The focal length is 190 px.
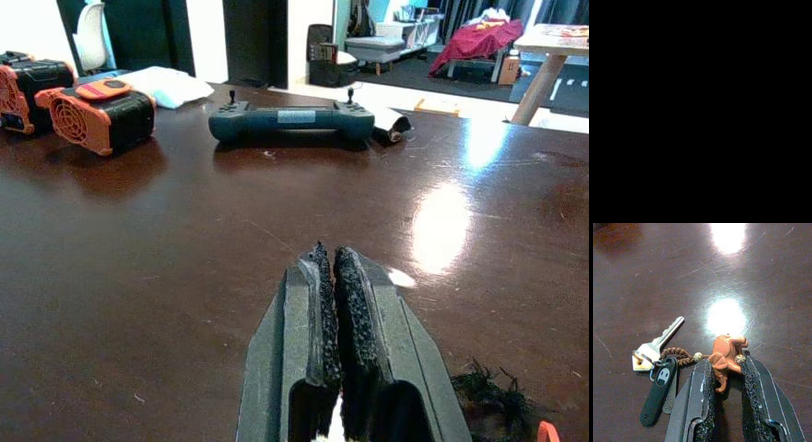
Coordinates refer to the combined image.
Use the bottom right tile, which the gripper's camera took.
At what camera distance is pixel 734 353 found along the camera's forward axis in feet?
0.334

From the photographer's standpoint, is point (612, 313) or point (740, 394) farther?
point (612, 313)

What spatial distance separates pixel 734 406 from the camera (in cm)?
10.2

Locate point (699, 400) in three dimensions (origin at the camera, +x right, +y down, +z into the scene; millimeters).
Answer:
(-1, 27, 73)

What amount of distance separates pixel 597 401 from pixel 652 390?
0.044 meters

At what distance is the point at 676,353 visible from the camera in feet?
0.394

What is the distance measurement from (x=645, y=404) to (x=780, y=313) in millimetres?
99

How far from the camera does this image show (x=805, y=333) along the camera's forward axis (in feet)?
0.359

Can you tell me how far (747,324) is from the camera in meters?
0.122

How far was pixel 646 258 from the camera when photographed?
17.6 cm

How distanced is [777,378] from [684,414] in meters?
0.059

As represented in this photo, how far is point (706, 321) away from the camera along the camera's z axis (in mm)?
131

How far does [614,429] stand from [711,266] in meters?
0.133

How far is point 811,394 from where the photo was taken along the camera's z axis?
0.311 ft

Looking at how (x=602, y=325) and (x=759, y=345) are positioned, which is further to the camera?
(x=602, y=325)

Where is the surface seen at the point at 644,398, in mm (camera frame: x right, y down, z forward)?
(-36, 42, 116)

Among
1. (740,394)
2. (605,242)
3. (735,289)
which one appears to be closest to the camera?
(740,394)
